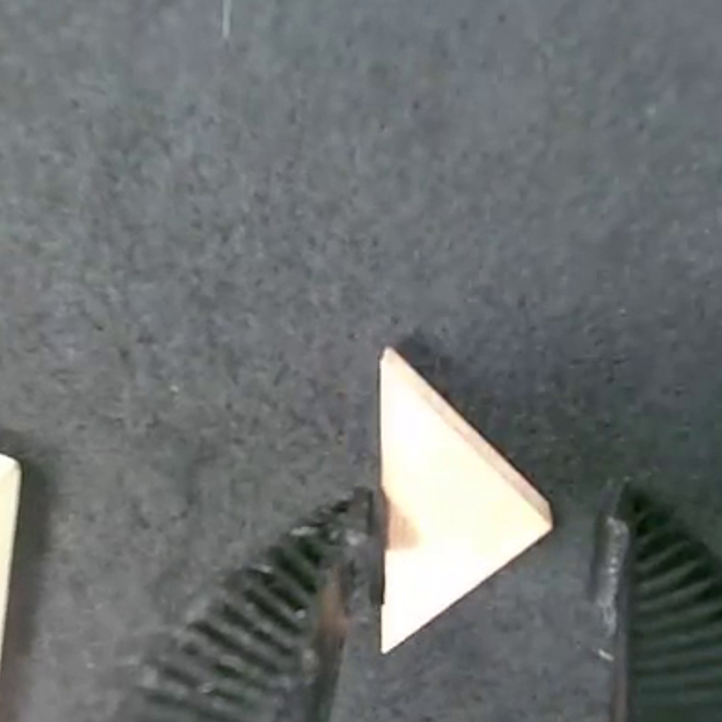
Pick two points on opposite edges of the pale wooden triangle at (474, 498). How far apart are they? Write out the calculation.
Real span ≈ 2.3 cm
Endpoints: (388, 500), (543, 498)
Span in the image = √((543 - 388)² + (500 - 498)²) = 155 px
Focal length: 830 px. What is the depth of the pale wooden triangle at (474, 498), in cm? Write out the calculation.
Distance from the camera = focal length × real span / span in the image = 830 × 2.3 / 155 = 12.3 cm
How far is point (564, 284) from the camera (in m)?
0.112
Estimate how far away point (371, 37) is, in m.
0.100
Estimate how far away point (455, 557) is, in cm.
12.2
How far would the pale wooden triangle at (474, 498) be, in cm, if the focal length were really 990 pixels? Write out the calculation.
Distance from the camera = focal length × real span / span in the image = 990 × 2.3 / 155 = 14.7 cm
